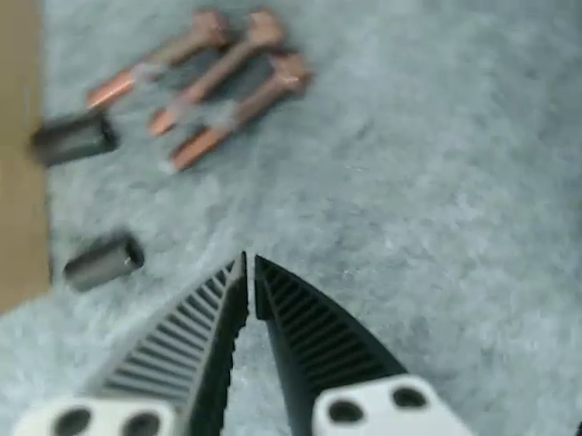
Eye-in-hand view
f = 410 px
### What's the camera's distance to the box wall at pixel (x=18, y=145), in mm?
approx. 185 millimeters

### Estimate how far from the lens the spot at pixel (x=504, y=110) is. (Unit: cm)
approx. 16.9 centimeters

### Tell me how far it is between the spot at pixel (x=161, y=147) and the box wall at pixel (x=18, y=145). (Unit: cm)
approx. 6.2 centimeters

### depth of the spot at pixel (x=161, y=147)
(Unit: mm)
approx. 189 millimeters

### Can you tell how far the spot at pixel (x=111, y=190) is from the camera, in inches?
approx. 7.7 inches

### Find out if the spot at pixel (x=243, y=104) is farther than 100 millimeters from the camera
yes

